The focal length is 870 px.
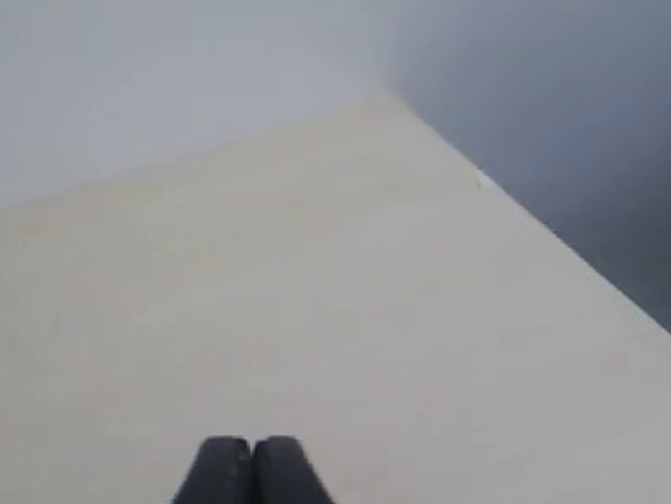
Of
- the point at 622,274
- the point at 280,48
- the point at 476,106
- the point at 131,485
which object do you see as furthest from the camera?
the point at 622,274

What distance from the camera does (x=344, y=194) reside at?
27.43 inches

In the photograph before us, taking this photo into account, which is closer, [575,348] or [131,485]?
[131,485]

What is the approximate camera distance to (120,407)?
53.1 centimetres

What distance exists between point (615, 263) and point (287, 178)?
554 mm

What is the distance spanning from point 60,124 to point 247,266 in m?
0.193

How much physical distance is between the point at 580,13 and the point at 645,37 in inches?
3.90

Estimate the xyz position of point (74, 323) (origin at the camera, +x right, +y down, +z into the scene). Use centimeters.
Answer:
(-18.1, 5.0, 58.9)

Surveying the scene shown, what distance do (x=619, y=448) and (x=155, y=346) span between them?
0.288m

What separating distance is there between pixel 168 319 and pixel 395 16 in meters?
0.338

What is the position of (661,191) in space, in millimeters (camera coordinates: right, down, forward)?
(379, -71, 1073)

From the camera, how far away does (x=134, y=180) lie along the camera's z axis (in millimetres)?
720

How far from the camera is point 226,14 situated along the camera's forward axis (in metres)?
0.676

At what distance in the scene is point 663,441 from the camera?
0.509 m

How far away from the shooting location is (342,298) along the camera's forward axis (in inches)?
23.68

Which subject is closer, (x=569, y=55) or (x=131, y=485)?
(x=131, y=485)

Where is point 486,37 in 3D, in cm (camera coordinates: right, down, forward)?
(13.6, -19.4, 81.1)

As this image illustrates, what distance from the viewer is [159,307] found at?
59.9 centimetres

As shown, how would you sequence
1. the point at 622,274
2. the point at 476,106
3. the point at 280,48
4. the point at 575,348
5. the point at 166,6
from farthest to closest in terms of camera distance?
the point at 622,274, the point at 476,106, the point at 280,48, the point at 166,6, the point at 575,348

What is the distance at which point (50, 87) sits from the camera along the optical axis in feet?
2.121

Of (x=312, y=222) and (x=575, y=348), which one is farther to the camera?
(x=312, y=222)

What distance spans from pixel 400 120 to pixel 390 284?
218 mm

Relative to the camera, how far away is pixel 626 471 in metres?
0.493
